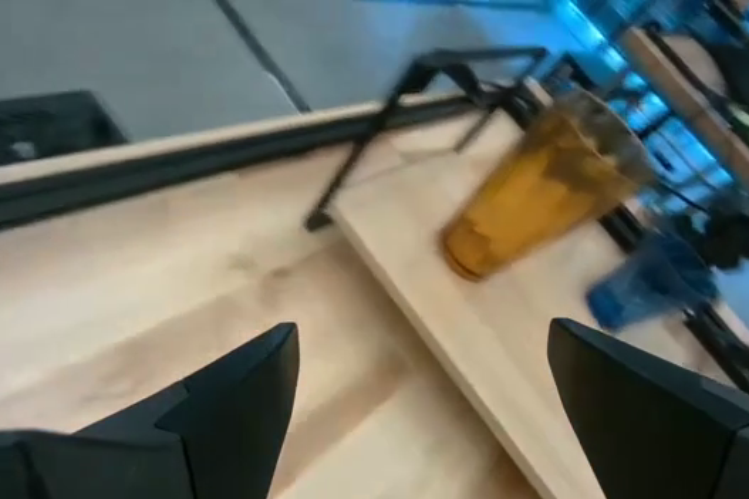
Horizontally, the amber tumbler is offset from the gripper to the right.
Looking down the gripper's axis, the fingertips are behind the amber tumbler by 0.203 m.
